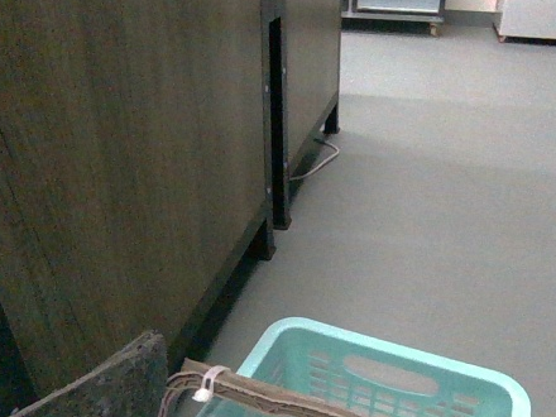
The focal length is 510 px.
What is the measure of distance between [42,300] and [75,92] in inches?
6.35

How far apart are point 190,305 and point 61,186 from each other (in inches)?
12.84

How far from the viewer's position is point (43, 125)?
14.92 inches

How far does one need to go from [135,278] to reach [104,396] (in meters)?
0.469

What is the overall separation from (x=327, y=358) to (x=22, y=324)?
1.034ft

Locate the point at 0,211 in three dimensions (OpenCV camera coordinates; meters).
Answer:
(-0.181, 0.003, 0.345)

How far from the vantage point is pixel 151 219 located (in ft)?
1.820

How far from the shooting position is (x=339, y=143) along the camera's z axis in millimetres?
1502

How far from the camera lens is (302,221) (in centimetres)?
109.0

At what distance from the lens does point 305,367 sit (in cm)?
57.6

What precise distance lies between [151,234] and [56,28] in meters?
0.236

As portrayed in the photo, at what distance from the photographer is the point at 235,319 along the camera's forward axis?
2.696 ft

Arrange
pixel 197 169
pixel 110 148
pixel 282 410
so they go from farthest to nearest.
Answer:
pixel 197 169
pixel 110 148
pixel 282 410

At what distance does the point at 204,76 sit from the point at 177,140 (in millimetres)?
109

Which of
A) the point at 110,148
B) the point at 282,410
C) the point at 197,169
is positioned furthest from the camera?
the point at 197,169

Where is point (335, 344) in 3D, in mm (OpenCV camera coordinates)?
(63, 150, 545)

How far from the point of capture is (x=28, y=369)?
38.3 cm

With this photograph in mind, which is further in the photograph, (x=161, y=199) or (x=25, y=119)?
(x=161, y=199)

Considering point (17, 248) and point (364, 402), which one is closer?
point (17, 248)

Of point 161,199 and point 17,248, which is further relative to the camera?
point 161,199

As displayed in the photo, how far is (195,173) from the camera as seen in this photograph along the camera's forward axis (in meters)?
0.661

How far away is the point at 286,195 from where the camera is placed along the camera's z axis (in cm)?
103.8

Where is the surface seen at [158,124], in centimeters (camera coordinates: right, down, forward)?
(-12.5, -8.8, 55.4)
